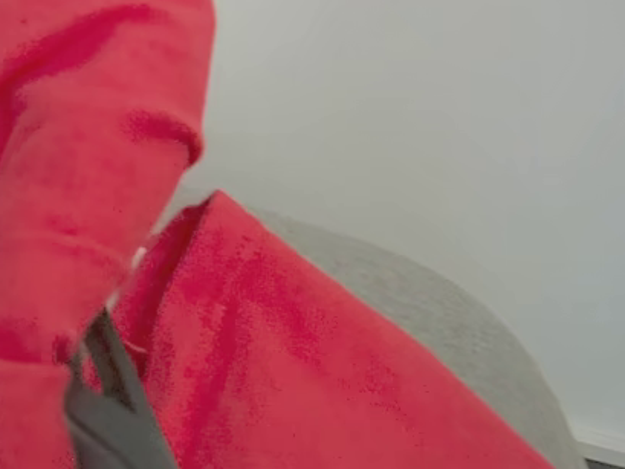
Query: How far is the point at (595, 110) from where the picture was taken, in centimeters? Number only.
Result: 51.4
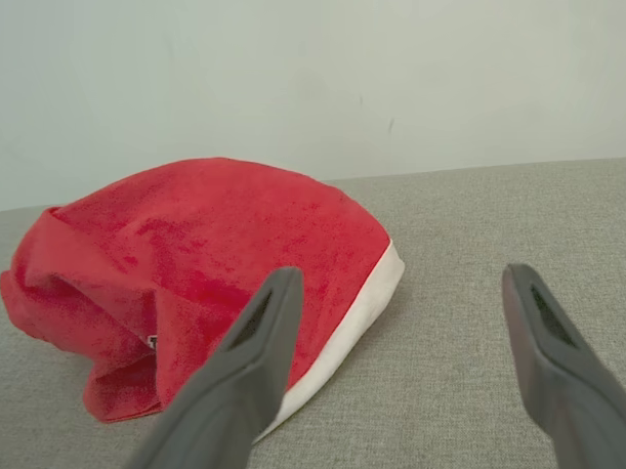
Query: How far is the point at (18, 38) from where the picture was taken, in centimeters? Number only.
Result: 73.7
